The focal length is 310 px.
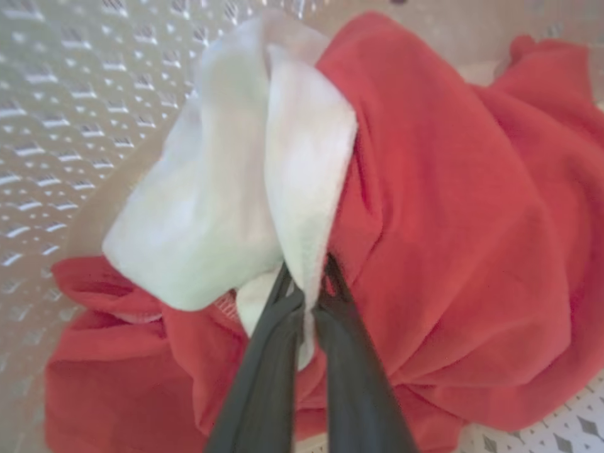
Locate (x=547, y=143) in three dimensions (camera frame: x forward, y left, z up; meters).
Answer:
(0.097, -0.083, 0.028)

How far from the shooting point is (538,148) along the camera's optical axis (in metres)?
0.098

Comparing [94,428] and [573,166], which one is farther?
[94,428]

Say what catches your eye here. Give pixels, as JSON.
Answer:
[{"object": "basket wall", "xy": [15, 126]}, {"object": "clothing", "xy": [455, 251]}]

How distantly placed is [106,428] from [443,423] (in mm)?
154

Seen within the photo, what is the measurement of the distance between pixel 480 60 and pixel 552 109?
0.051 meters

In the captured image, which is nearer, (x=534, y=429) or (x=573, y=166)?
(x=573, y=166)

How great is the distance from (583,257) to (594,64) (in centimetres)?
7.5

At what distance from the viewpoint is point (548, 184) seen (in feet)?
0.324

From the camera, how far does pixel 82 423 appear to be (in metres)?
0.133

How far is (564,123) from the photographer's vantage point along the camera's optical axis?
10.2 centimetres

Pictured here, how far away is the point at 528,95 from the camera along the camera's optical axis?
107mm

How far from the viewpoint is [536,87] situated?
106 millimetres

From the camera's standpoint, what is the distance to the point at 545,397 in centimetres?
11.9

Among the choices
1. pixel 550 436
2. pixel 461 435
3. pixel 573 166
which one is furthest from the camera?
pixel 461 435

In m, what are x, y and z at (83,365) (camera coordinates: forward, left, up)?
(0.134, 0.093, -0.059)

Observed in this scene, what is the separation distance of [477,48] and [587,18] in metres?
0.044

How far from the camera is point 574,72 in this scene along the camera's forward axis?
0.107m
